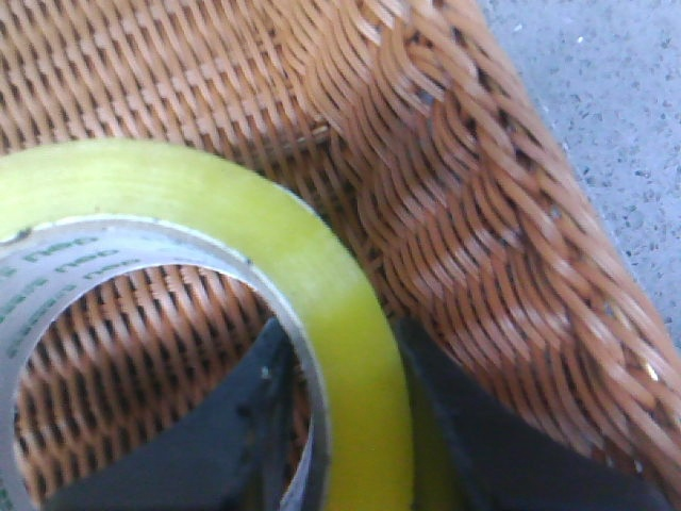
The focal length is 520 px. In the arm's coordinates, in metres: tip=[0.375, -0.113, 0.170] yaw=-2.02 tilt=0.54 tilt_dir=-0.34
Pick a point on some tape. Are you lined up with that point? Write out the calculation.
Tape: at (331, 289)
Going straight down, the gripper lands at: (339, 383)
Error right in the picture ≈ -0.001 m
Error up in the picture ≈ 0.020 m
Picture right, in the arm's axes = (cos(yaw), sin(yaw)) = (cos(-2.02), sin(-2.02)) = (-0.434, -0.901)
Picture up, in the arm's axes = (-sin(yaw), cos(yaw)) = (0.901, -0.434)
Move = error right · picture right + error up · picture up = -0.001 · (-0.434, -0.901) + 0.020 · (0.901, -0.434) = (0.018, -0.008) m
Target = tip + move = (0.375, -0.113) + (0.018, -0.008) = (0.393, -0.121) m
Distance to move = √(0.018² + (-0.008)²) = 0.01970 m
Lined up (within 0.02 m)? 0.01970 < 0.02, so yes
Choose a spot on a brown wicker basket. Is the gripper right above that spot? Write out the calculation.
Brown wicker basket: at (479, 235)
Going straight down, the gripper lands at: (339, 383)
Error right in the picture ≈ 0.034 m
Error up in the picture ≈ 0.036 m
Picture right, in the arm's axes = (cos(yaw), sin(yaw)) = (cos(-2.02), sin(-2.02)) = (-0.434, -0.901)
Picture up, in the arm's axes = (-sin(yaw), cos(yaw)) = (0.901, -0.434)
Move = error right · picture right + error up · picture up = 0.034 · (-0.434, -0.901) + 0.036 · (0.901, -0.434) = (0.018, -0.046) m
Target = tip + move = (0.375, -0.113) + (0.018, -0.046) = (0.393, -0.159) m
Distance to move = √(0.018² + (-0.046)²) = 0.049 m
Lined up (within 0.02 m)? 0.049 ≥ 0.02, so no
